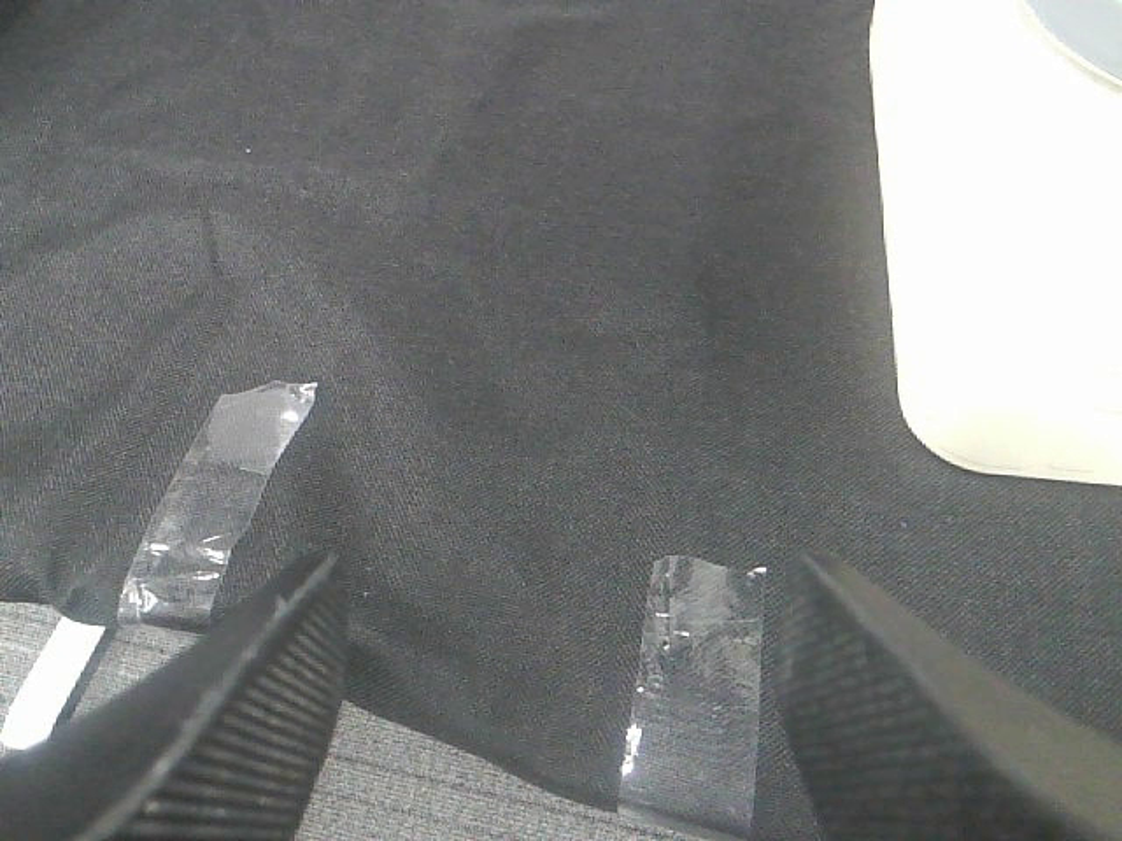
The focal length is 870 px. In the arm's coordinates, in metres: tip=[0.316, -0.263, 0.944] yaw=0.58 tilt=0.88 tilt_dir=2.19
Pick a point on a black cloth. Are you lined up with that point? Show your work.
Black cloth: pixel (563, 249)
Spot straight below the gripper: (576, 782)
Gap right in the picture ≈ -0.002 m
Gap up in the picture ≈ 0.244 m
Picture right, in the arm's axes = (cos(yaw), sin(yaw)) = (cos(0.58), sin(0.58)) = (0.836, 0.548)
Picture up, in the arm's axes = (-sin(yaw), cos(yaw)) = (-0.548, 0.836)
Move = gap right * picture right + gap up * picture up = -0.002 * (0.836, 0.548) + 0.244 * (-0.548, 0.836) = (-0.135, 0.203) m
Target = tip + move = (0.316, -0.263) + (-0.135, 0.203) = (0.181, -0.060) m
Distance to move = sqrt((-0.135)^2 + 0.203^2) = 0.244 m
Lined up (within 0.02 m)? 0.244 >= 0.02, so no
